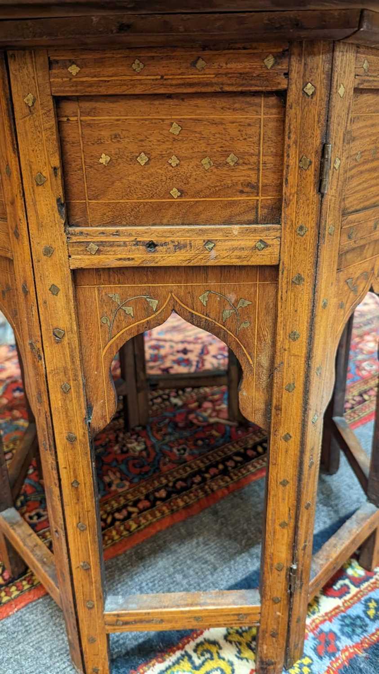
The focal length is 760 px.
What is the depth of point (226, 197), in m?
0.760
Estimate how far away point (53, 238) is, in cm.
76.2
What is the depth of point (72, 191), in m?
0.756
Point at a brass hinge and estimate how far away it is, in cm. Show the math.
Position in the image: (325, 168)
Endpoints: (322, 193), (327, 143)
Size in pixels = √((327 − 322)² + (193 − 143)²) = 50 px
True size ≈ 5.0 cm
Distance = focal length × true size / size in pixels = 760 × 5.0 / 50 = 76.0 cm
